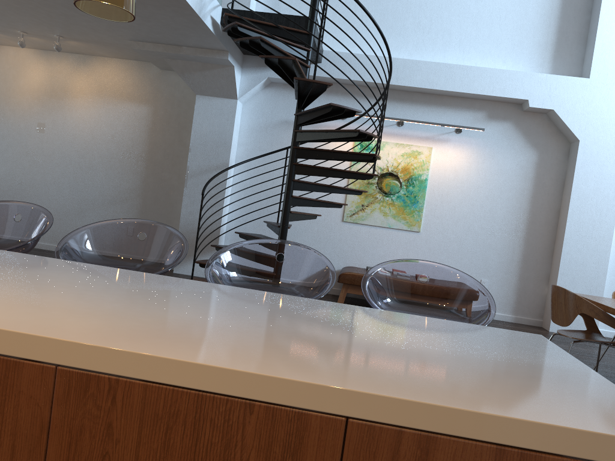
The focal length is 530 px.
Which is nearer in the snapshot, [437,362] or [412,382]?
[412,382]

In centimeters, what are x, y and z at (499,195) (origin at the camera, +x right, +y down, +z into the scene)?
(266, -49, 737)

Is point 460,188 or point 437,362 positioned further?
point 460,188

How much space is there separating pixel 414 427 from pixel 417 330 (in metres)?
0.64

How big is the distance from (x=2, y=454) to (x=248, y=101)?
7.08m

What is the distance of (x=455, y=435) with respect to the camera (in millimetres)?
938

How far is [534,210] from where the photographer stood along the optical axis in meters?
7.33

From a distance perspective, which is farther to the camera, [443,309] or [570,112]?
[570,112]

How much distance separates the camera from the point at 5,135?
8.14 m

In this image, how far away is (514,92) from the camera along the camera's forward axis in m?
7.03

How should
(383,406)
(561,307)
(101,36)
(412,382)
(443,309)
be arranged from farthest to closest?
(101,36), (561,307), (443,309), (412,382), (383,406)

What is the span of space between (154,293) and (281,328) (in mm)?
443

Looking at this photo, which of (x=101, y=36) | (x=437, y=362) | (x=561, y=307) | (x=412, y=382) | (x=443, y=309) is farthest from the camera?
(x=101, y=36)

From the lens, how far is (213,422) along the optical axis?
99 centimetres

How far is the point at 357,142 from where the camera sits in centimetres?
756

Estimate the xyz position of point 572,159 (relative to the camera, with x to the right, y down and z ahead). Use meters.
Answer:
(3.54, -0.94, 7.12)

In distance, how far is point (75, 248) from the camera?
89.6 inches

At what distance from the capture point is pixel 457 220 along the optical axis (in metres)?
7.44

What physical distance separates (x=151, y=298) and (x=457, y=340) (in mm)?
871

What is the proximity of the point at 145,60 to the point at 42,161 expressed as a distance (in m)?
2.20

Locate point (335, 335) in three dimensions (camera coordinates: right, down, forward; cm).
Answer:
(7, 27, 135)

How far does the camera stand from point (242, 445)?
0.98m

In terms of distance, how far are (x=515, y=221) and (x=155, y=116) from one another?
539cm
